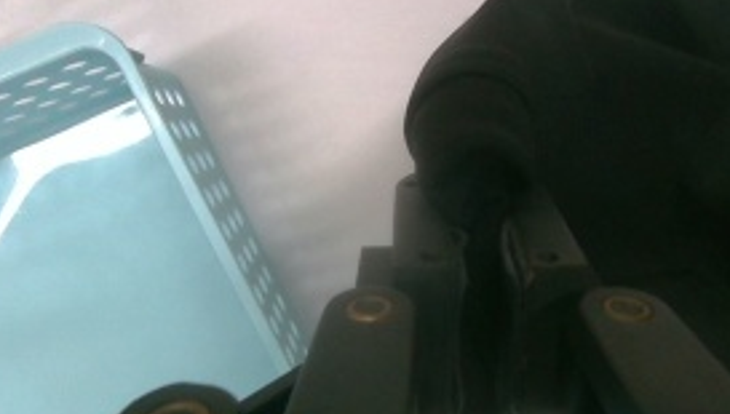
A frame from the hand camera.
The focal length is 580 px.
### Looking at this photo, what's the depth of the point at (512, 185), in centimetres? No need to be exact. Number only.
10

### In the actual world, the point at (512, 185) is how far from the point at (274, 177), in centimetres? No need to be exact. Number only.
21

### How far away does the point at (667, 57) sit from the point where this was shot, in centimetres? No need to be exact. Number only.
18

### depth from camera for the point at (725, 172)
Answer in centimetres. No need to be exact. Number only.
18

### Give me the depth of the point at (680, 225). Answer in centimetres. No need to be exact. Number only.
19

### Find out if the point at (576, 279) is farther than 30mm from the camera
Yes.

